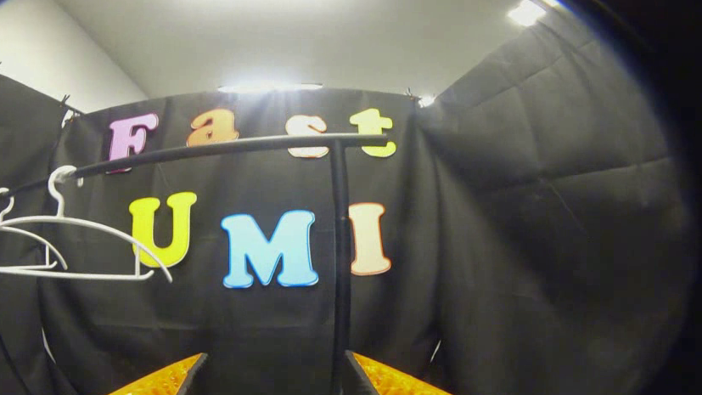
How far does the camera sit from the surface at (280, 177)? 1.016 m
Depth-wise, which is further back, the surface at (307, 384) or the surface at (437, 338)? the surface at (437, 338)
Report the depth value at the surface at (366, 172). 1.132 m
how far away is the surface at (307, 384) from the surface at (280, 177) 0.919 m
closer to camera: the surface at (204, 81) or the surface at (479, 136)? the surface at (479, 136)
how far between the surface at (366, 172) and the surface at (479, 136) 0.500 m
Compute the depth of the surface at (208, 169) in camera coordinates. 0.956 m
